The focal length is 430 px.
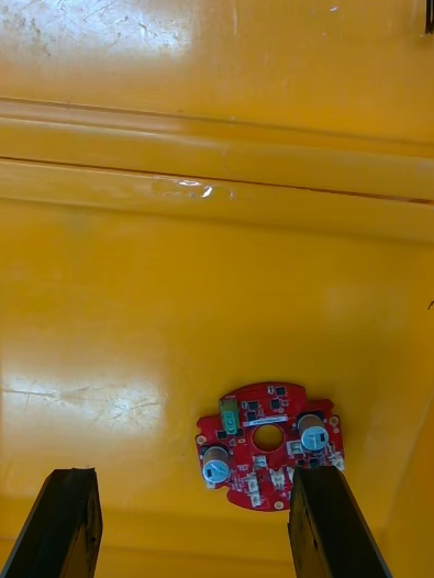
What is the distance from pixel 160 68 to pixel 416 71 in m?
0.123

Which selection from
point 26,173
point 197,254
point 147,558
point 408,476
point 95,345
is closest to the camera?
point 26,173

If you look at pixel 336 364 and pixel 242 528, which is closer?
pixel 336 364

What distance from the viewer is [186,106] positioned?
0.689ft

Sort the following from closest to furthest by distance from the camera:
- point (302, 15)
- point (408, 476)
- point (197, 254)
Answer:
point (302, 15)
point (197, 254)
point (408, 476)

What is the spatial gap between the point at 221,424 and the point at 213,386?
0.025 metres

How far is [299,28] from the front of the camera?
0.198 m

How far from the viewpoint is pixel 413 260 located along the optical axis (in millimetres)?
242

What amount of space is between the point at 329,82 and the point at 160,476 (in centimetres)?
26.2

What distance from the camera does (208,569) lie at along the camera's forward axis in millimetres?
321

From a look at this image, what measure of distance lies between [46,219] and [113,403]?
0.403 ft

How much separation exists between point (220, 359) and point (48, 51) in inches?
7.44

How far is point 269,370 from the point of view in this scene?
26.7 cm

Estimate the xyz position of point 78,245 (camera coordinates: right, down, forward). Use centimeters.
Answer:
(-7.7, -2.4, 23.5)

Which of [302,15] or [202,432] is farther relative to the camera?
[202,432]

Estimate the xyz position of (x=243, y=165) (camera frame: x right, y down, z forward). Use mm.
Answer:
(10, -46, 159)

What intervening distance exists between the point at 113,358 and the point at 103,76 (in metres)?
0.157

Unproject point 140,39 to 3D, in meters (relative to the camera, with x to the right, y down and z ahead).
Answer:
(-0.036, -0.119, 0.199)

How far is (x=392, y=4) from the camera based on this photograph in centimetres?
19.6

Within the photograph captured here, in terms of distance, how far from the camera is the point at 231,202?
0.164 m

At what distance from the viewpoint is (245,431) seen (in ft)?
0.902

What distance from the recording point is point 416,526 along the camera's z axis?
284 millimetres

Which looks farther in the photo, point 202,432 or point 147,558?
point 147,558
